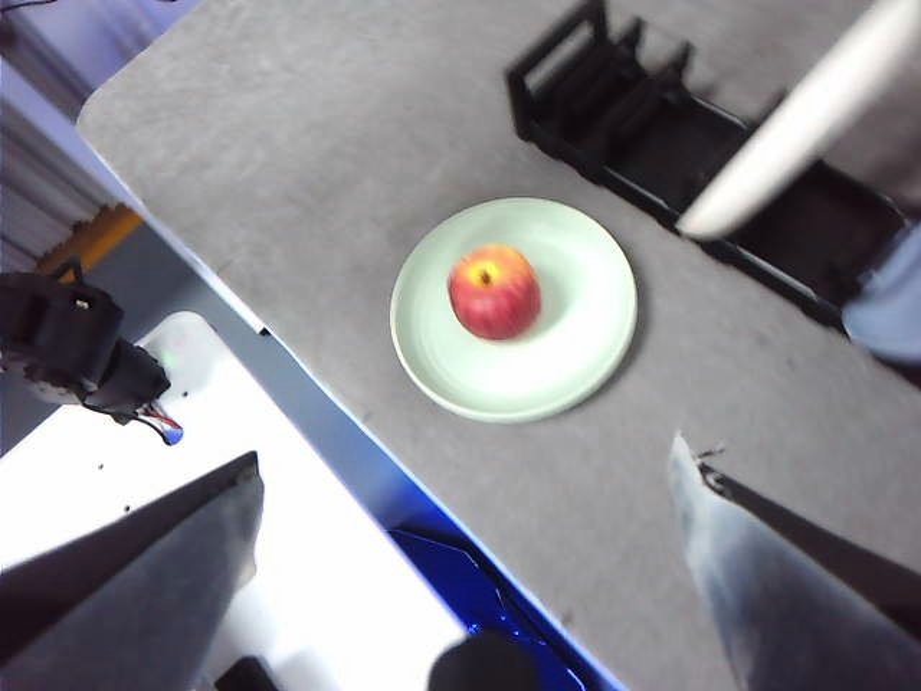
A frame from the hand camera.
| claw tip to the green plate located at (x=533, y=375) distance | 39.0 cm. |
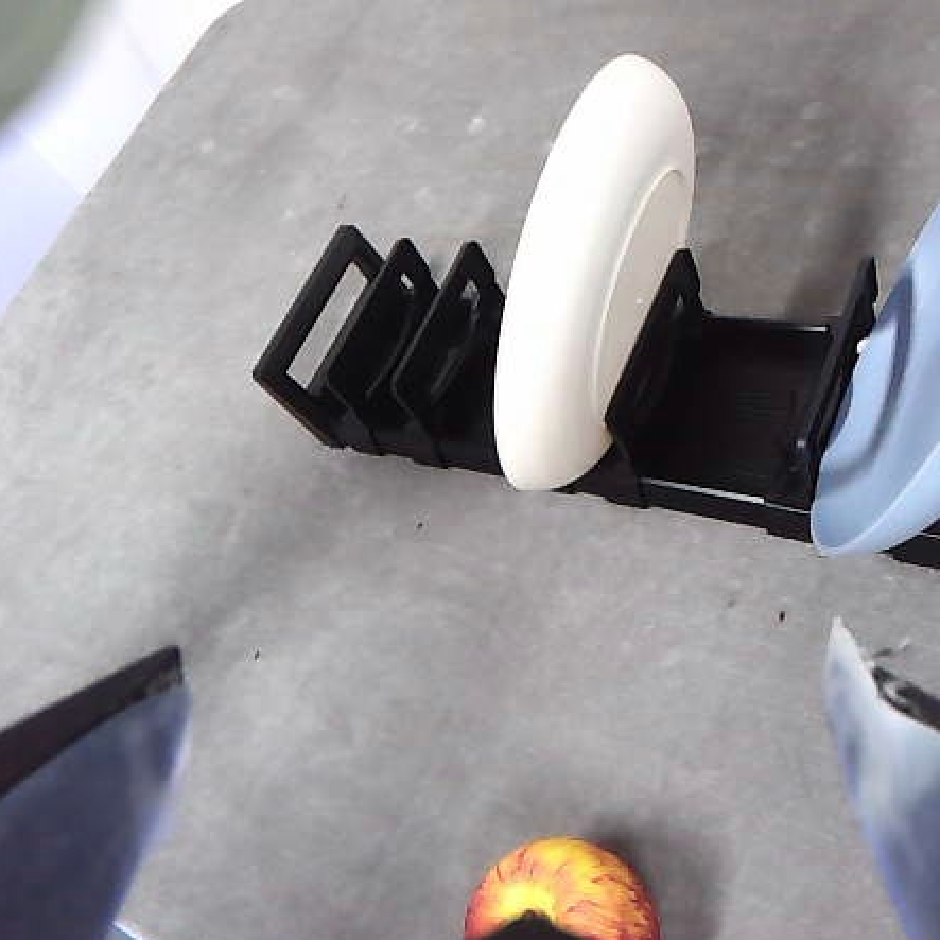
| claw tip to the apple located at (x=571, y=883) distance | 25.5 cm. |
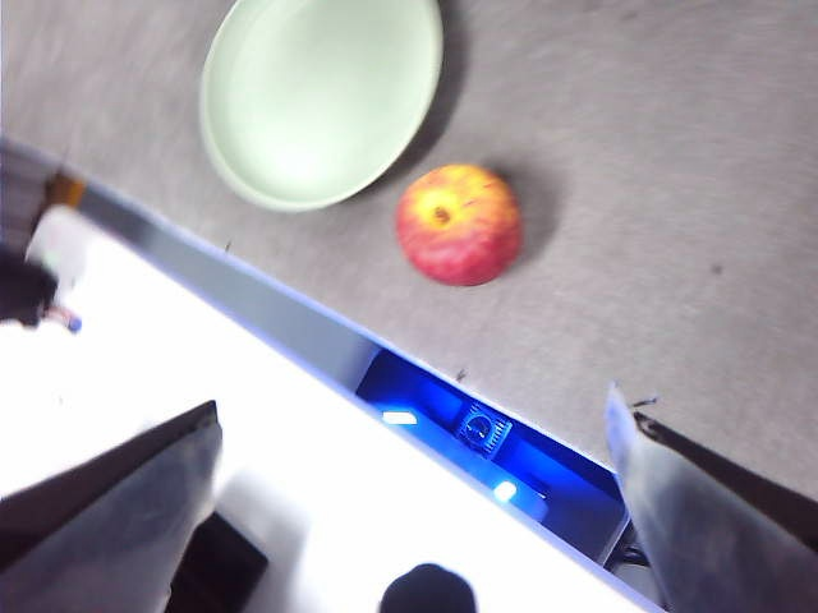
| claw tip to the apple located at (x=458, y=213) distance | 20.2 cm. |
